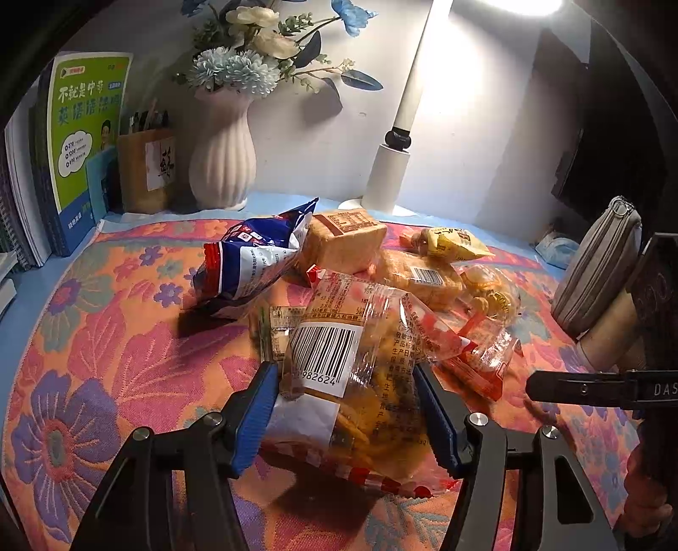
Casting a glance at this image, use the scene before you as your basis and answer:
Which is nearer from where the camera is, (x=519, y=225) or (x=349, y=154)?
(x=349, y=154)

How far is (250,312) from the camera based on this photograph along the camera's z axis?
188 millimetres

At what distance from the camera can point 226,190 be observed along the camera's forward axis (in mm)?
285

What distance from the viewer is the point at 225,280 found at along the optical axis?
0.123 metres

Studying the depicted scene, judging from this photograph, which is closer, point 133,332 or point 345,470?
point 345,470

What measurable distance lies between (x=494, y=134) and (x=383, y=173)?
0.903 ft

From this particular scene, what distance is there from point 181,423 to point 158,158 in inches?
12.94

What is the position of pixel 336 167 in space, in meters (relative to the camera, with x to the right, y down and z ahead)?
(-0.007, -0.212, 0.385)

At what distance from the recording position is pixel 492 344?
17.2 centimetres

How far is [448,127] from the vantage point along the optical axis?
35.5 centimetres

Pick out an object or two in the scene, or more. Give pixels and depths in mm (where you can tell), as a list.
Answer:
- floral cloth (106, 339)
- barcode snack bag (339, 377): 99 mm

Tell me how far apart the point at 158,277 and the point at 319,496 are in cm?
20.6

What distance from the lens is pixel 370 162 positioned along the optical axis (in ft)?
1.269

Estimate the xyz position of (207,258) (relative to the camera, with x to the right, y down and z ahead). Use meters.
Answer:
(-0.064, -0.019, 0.113)

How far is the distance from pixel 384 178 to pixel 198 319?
0.295 meters

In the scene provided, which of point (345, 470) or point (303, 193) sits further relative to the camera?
point (303, 193)

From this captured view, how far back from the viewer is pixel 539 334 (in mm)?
247

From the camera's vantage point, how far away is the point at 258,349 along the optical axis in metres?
0.165
